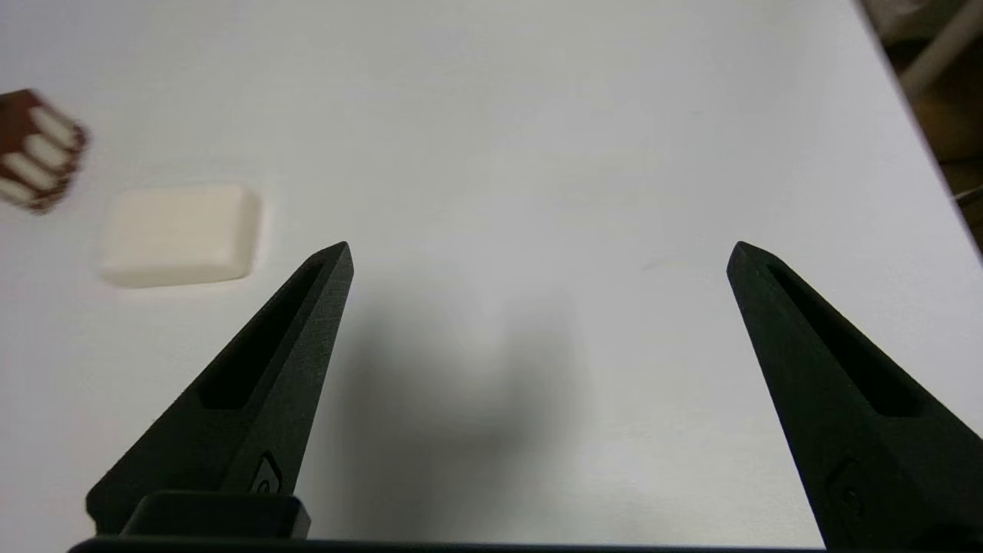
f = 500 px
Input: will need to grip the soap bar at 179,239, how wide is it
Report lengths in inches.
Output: 2.3 in.
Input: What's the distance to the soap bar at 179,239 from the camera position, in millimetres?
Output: 287 mm.
